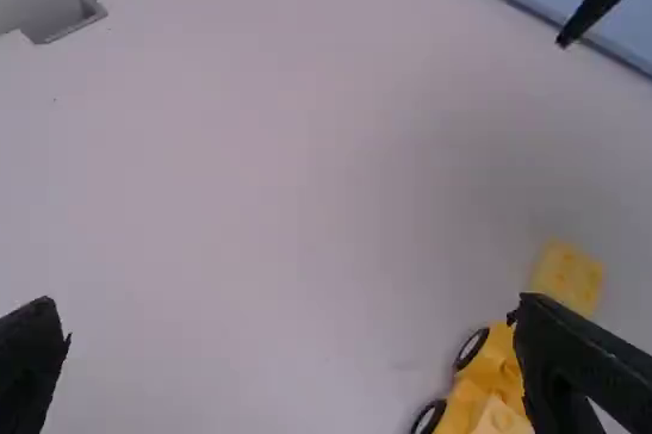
Query: whats the distance to the yellow block at x=567, y=273 from the gripper fingers
Use cm.
Result: Roughly 25.3 centimeters.
